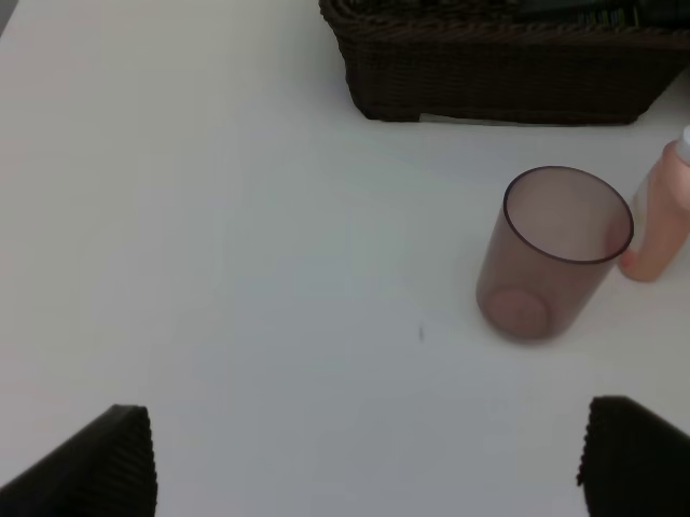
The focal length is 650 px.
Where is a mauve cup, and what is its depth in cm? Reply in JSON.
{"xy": [564, 225], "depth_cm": 41.2}
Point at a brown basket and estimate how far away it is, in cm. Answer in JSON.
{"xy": [446, 58], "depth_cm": 48.6}
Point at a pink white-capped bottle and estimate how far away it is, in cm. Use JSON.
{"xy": [660, 205], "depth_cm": 42.5}
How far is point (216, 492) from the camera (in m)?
0.367
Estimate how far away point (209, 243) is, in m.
0.477
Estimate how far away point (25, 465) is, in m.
0.372
